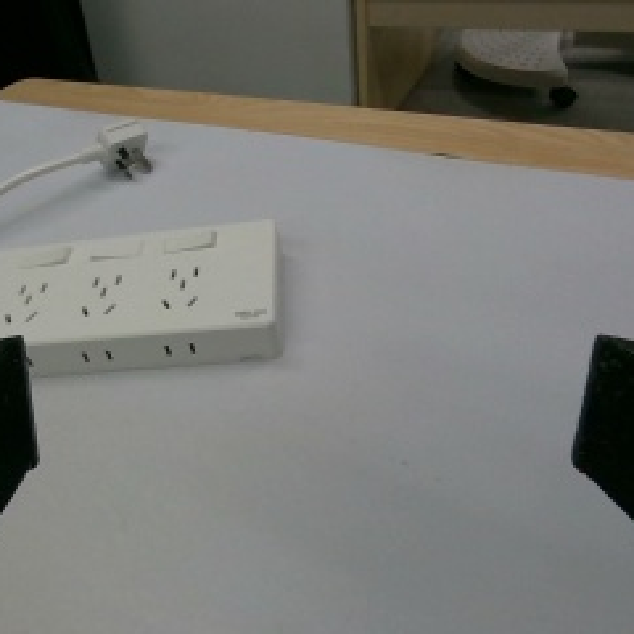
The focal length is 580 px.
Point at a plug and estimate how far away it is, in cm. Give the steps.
Location: (120, 138)
Endpoints: (120, 121), (128, 176)
Apparent size = sqrt((128 - 120)^2 + (176 - 121)^2) = 56 px
Actual size: about 4.0 cm
Depth = focal length * actual size / apparent size = 580 * 4.0 / 56 = 41.4 cm
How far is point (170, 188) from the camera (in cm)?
42.2
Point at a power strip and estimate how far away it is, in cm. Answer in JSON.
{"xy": [154, 299], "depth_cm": 29.7}
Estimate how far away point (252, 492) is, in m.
0.236
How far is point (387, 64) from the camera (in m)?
1.551
